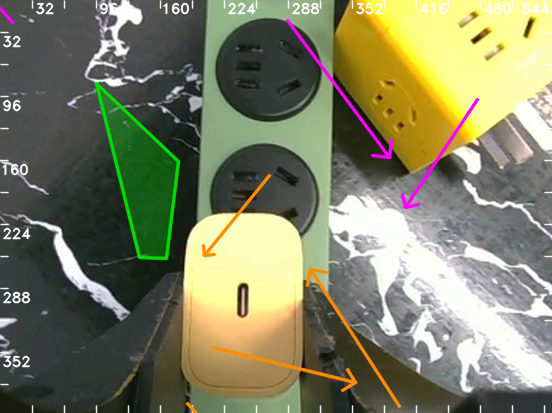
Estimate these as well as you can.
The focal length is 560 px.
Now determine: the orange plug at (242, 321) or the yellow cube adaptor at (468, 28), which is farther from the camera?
The yellow cube adaptor, it's more distant.
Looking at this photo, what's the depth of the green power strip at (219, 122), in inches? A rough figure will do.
About 8 inches from the camera.
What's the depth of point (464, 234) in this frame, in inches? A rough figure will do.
Close to 9 inches.
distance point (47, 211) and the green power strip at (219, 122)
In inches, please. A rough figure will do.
Approximately 3 inches.
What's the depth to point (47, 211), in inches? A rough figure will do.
8 inches, roughly.
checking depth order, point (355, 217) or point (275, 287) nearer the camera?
Point (275, 287) is nearer the lens.
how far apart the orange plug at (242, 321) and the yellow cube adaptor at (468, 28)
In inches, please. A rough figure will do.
Close to 4 inches.
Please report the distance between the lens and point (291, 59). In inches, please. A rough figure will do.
Its depth is about 8 inches.
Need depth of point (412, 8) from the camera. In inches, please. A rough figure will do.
Roughly 7 inches from the viewpoint.
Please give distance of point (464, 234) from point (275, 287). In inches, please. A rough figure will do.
Close to 5 inches.
